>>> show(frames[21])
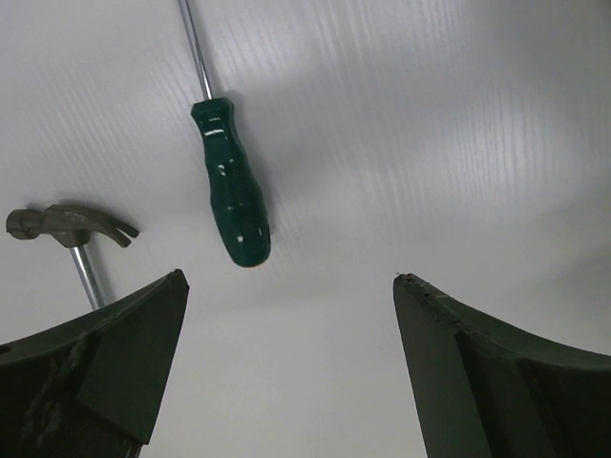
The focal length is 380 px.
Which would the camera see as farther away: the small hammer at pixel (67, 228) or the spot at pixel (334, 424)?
The spot at pixel (334, 424).
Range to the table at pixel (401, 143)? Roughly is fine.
Roughly 19 cm.
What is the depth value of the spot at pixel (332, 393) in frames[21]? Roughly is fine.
Roughly 28 cm.
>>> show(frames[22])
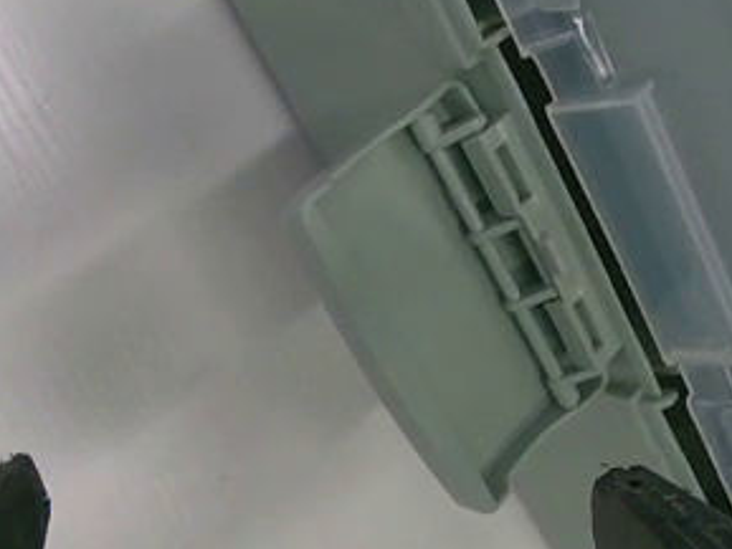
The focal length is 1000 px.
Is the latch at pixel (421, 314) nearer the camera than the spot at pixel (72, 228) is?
Yes.
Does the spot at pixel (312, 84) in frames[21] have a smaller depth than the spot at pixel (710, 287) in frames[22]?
Yes.
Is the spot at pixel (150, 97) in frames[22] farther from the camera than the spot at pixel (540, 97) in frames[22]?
Yes.
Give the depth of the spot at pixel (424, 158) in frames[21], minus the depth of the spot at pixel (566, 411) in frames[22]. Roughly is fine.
-5 cm.
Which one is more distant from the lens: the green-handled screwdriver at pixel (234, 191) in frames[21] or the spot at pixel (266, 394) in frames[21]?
The spot at pixel (266, 394) in frames[21].
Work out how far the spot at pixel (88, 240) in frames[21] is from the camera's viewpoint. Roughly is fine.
Roughly 21 cm.
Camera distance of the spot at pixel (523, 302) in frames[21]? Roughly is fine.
Roughly 24 cm.
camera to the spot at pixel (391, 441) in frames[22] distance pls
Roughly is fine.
Roughly 34 cm.
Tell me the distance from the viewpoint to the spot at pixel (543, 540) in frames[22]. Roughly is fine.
Roughly 38 cm.
